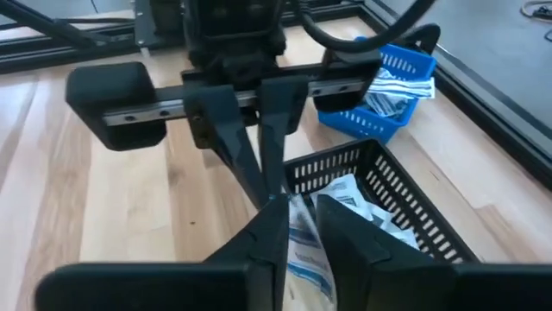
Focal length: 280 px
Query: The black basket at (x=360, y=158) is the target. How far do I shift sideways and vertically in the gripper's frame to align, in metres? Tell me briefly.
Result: Move 0.079 m to the right and 0.050 m down.
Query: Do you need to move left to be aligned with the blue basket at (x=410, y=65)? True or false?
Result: false
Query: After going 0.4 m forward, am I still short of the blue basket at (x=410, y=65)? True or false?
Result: false
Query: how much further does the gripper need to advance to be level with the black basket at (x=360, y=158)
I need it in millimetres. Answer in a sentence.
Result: The approach depth from the fingertips to the black basket at (x=360, y=158) is about 179 mm.
